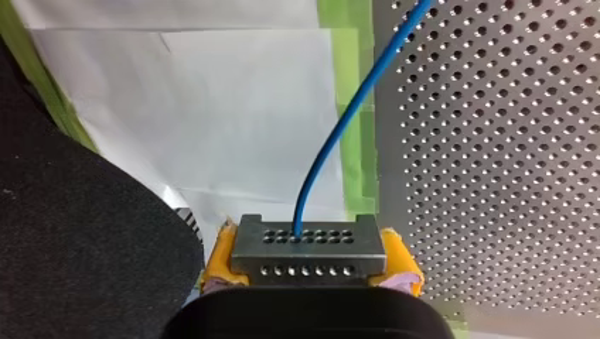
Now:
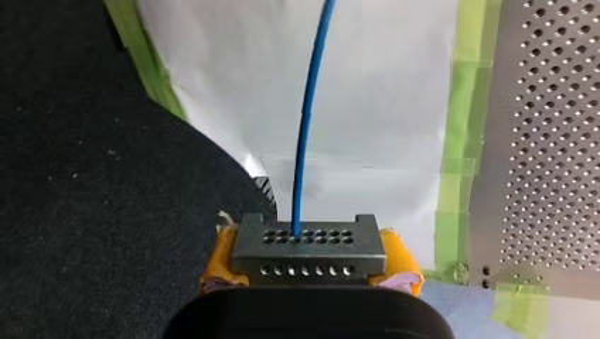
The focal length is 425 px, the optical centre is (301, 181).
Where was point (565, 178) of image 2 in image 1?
[463, 219]
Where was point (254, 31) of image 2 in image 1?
[146, 69]
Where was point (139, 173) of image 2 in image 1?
[37, 211]
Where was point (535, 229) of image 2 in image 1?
[444, 267]
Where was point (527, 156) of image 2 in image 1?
[422, 196]
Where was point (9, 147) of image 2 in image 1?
out of view
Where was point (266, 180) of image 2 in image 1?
[190, 211]
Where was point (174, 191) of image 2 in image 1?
[76, 229]
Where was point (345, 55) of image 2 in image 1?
[237, 95]
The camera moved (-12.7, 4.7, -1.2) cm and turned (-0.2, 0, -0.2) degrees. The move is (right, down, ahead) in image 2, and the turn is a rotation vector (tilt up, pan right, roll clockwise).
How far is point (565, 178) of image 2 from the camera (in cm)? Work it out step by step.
Match in image 1: (463, 219)
Lens distortion: small
With the camera's turn undone = (463, 219) rotated by (0.2, 0, 0.2) degrees = (463, 218)
Disparity in x = 463 - 565 = -102 px
Pixels from centre = 463 - 301 = 162 px
Depth = (focal length · move right - pixels from centre · move ahead) / disparity = (425 · (-12.7) - 162 · (-1.2)) / (-102) = (-5397.5 - (-194.4)) / (-102) = -5203.1 / (-102) = 51.0 cm
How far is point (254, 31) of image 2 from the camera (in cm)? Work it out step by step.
Match in image 1: (146, 69)
Lens distortion: small
With the camera's turn undone = (146, 69) rotated by (0.2, 0, 0.2) degrees = (146, 67)
Disparity in x = 146 - 254 = -108 px
Pixels from centre = 146 - 301 = -155 px
Depth = (focal length · move right - pixels from centre · move ahead) / disparity = (425 · (-12.7) - (-155) · (-1.2)) / (-108) = (-5397.5 - 186) / (-108) = -5583.5 / (-108) = 51.7 cm
